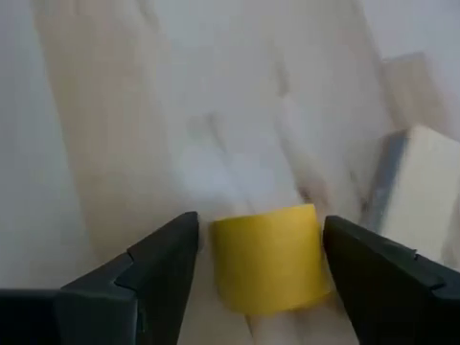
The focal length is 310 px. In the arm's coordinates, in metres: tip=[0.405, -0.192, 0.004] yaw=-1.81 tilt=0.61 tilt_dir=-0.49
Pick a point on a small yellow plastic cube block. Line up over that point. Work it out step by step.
Small yellow plastic cube block: at (269, 258)
Spot straight below the gripper: (263, 228)
Error right in the picture: about -0.003 m
Error up in the picture: about -0.010 m
Picture right, in the arm's axes = (cos(yaw), sin(yaw)) = (cos(-1.81), sin(-1.81)) = (-0.237, -0.972)
Picture up, in the arm's axes = (-sin(yaw), cos(yaw)) = (0.972, -0.237)
Move = error right * picture right + error up * picture up = -0.003 * (-0.237, -0.972) + (-0.010) * (0.972, -0.237) = (-0.009, 0.005) m
New position = tip + move = (0.405, -0.192) + (-0.009, 0.005) = (0.396, -0.187) m
Length of the move = sqrt((-0.009)^2 + 0.005^2) = 0.010 m
Lined up before the move (within 0.02 m)? 0.010 < 0.02, so yes
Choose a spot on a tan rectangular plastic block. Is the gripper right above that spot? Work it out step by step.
Tan rectangular plastic block: at (422, 192)
Spot straight below the gripper: (263, 228)
Error right in the picture: about 0.054 m
Error up in the picture: about 0.012 m
Picture right, in the arm's axes = (cos(yaw), sin(yaw)) = (cos(-1.81), sin(-1.81)) = (-0.237, -0.972)
Picture up, in the arm's axes = (-sin(yaw), cos(yaw)) = (0.972, -0.237)
Move = error right * picture right + error up * picture up = 0.054 * (-0.237, -0.972) + 0.012 * (0.972, -0.237) = (-0.001, -0.055) m
New position = tip + move = (0.405, -0.192) + (-0.001, -0.055) = (0.404, -0.247) m
Length of the move = sqrt((-0.001)^2 + (-0.055)^2) = 0.055 m
Lined up (within 0.02 m)? 0.055 >= 0.02, so no
